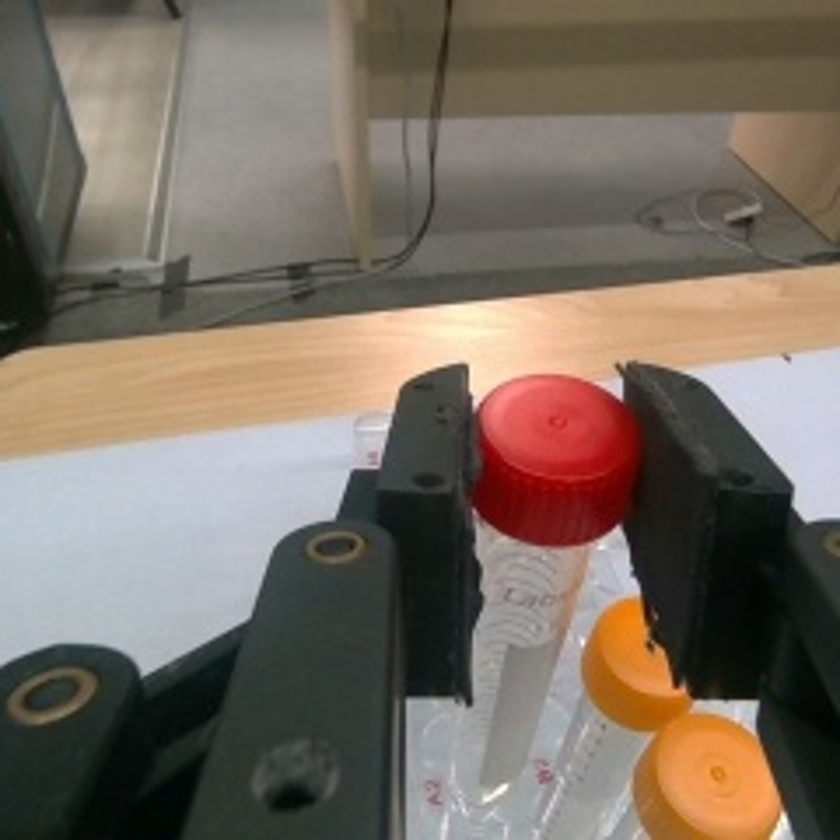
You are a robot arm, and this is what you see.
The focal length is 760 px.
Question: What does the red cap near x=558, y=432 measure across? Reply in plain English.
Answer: Width-wise, the red cap near x=558, y=432 comes in at 1.9 cm.

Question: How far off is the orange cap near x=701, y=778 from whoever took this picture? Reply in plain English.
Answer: In this image, the depth of the orange cap near x=701, y=778 is roughly 11.5 cm.

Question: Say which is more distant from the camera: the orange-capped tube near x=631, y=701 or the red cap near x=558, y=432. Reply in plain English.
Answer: Seen from the camera, of the orange-capped tube near x=631, y=701 and the red cap near x=558, y=432 the further one is the orange-capped tube.

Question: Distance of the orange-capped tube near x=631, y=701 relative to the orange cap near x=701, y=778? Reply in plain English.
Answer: The orange cap near x=701, y=778 and the orange-capped tube near x=631, y=701 sit about 1.6 cm from each other.

